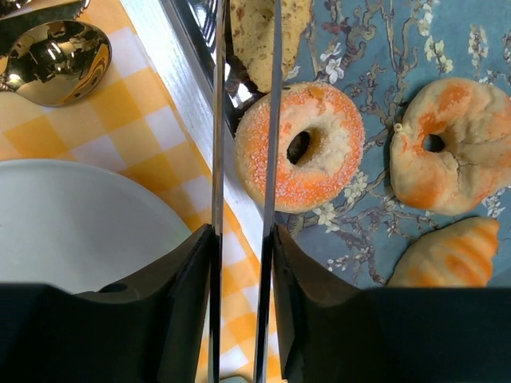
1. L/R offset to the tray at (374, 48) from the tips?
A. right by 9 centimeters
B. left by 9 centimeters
A
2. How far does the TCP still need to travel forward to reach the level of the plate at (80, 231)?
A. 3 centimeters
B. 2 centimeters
A
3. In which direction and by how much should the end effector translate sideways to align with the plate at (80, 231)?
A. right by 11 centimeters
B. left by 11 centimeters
B
